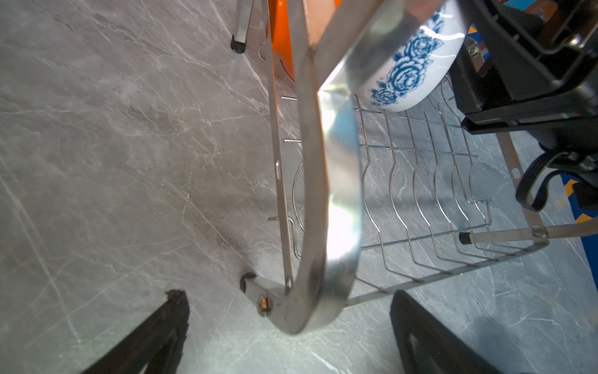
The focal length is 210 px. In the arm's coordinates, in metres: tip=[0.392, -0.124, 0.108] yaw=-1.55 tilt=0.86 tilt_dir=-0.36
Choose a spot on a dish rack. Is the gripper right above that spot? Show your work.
Dish rack: at (349, 207)
Spot straight below the gripper: (246, 282)
Offset right in the image: about -0.007 m, ignoring height (the point only appears right of the landing spot because of the viewpoint)
Offset up in the image: about 0.030 m
Image right, in the arm's axes = (cos(yaw), sin(yaw)) = (cos(-1.55), sin(-1.55)) = (0.021, -1.000)
Image up, in the arm's axes = (-sin(yaw), cos(yaw)) = (1.000, 0.021)
Move = offset right * image right + offset up * image up = -0.007 * (0.021, -1.000) + 0.030 * (1.000, 0.021) = (0.030, 0.008) m
Goal = tip + move = (0.392, -0.124) + (0.030, 0.008) = (0.422, -0.116) m
Distance to move = sqrt(0.030^2 + 0.008^2) = 0.031 m
Lined up (within 0.02 m)? 0.031 >= 0.02, so no
